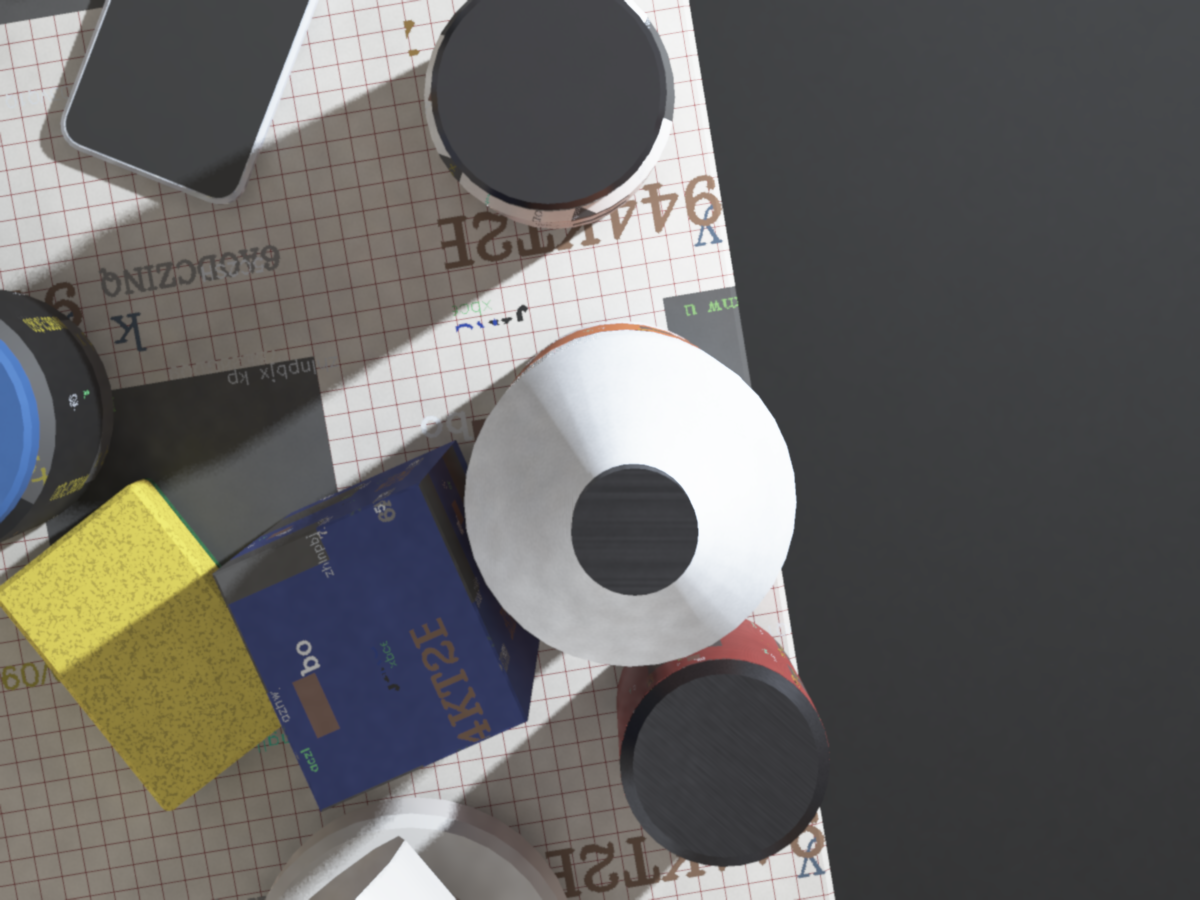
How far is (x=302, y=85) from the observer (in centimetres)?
88.4

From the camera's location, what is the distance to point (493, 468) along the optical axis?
64.7 cm

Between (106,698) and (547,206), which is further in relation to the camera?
(106,698)

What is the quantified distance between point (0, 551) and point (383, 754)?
9.63 inches

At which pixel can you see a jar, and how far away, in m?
[550, 105], 0.754 m

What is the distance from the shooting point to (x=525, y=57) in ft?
2.470

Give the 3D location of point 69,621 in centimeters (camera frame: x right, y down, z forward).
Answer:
(-18.4, 6.0, 86.6)

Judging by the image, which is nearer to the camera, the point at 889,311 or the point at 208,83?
the point at 208,83

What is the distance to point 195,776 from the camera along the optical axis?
34.24 inches

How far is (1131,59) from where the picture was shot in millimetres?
1725

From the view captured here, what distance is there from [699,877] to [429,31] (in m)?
0.319

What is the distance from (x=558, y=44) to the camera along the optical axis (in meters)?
0.753

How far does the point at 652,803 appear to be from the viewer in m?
0.778

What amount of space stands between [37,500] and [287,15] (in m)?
0.199

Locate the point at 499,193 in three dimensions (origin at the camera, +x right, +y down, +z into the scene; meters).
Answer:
(-0.031, -0.078, 0.756)

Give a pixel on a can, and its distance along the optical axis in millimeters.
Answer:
(722, 750), 777 millimeters

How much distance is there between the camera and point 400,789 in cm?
90.1

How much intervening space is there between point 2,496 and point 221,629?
11.9 centimetres

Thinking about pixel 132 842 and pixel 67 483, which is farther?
pixel 132 842
